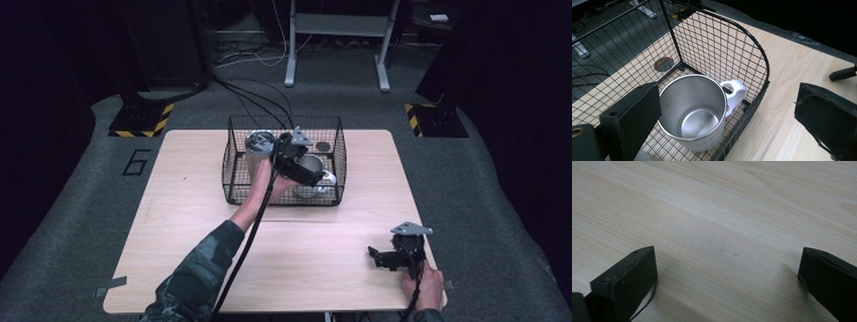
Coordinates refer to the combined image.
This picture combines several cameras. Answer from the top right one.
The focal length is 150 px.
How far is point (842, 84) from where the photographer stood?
304 mm

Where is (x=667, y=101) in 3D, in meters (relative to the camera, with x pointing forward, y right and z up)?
(0.208, -0.067, -0.030)

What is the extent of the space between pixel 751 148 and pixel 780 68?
0.192 m

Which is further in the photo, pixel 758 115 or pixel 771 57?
pixel 771 57

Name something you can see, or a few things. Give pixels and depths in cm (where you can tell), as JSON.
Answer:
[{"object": "mug", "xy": [694, 110], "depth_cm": 28.1}, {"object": "basket wall", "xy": [723, 50]}]

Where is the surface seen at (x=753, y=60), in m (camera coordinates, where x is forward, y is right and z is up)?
(0.353, 0.095, 0.048)

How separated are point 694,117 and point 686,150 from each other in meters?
0.058

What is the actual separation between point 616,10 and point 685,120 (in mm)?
2083

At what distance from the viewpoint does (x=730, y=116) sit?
277 millimetres

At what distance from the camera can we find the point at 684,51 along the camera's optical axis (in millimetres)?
388

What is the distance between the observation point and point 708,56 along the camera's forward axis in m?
0.373

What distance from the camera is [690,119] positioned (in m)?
0.275

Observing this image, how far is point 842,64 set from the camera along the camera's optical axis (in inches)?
13.08

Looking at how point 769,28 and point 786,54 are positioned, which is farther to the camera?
point 769,28

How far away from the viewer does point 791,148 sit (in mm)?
241

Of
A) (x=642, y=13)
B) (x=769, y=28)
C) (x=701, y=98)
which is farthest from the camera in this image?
(x=642, y=13)

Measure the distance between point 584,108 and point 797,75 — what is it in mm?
467

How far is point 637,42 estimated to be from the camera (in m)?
1.333
